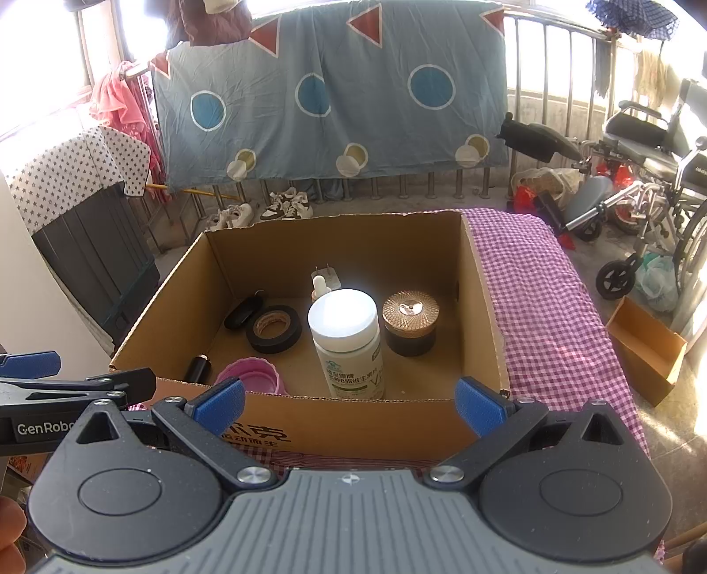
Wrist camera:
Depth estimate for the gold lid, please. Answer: Looks like 11.8 inches.
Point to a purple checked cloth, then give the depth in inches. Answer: [544, 309], 13.5 inches
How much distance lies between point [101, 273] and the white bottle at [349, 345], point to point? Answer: I'd say 44.2 inches.
